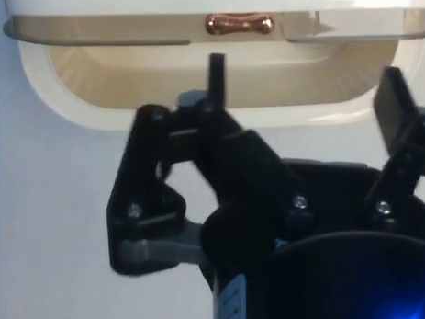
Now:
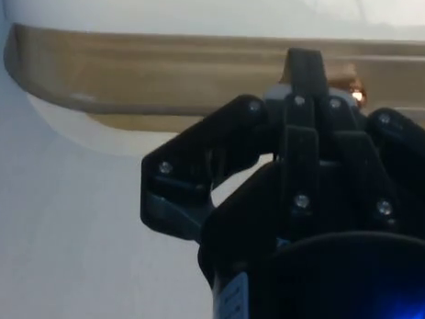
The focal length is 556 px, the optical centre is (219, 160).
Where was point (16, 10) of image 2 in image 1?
[13, 6]
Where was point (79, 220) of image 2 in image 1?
[85, 203]
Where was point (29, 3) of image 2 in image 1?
[24, 0]
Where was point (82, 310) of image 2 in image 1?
[92, 285]
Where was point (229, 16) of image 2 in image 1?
[166, 1]
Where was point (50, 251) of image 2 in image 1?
[61, 232]
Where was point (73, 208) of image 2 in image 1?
[80, 192]
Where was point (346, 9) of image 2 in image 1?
out of view
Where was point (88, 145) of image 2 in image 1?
[82, 123]
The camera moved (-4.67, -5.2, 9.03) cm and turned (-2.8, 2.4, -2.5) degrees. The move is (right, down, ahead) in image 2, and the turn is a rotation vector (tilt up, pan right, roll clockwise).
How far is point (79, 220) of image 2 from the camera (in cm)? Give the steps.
In image 1: (85, 203)
Lens distortion: small
Corrected for the turn = (85, 203) rotated by (2.8, -2.4, 2.5) degrees = (59, 170)
Disparity in y = 170 - 220 = -50 px
Pixels from centre = 170 - 160 = 10 px
Depth = (focal length × move down - pixels from centre × move ahead) / disparity = (556 × (-5.2) - 10 × 9.03) / (-50) = (-2891.2 - 90.3) / (-50) = -2981.5 / (-50) = 59.6 cm
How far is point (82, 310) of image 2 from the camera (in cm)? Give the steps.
In image 1: (92, 285)
Lens distortion: small
Corrected for the turn = (92, 285) rotated by (2.8, -2.4, 2.5) degrees = (64, 252)
Disparity in y = 252 - 310 = -58 px
Pixels from centre = 252 - 160 = 92 px
Depth = (focal length × move down - pixels from centre × move ahead) / disparity = (556 × (-5.2) - 92 × 9.03) / (-58) = (-2891.2 - 830.76) / (-58) = -3721.96 / (-58) = 64.2 cm
